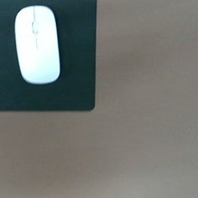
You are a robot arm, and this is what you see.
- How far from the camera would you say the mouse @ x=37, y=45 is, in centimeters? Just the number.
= 46.9
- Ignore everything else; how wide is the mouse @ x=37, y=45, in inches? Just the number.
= 2.3
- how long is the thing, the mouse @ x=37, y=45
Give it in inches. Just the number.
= 4.4
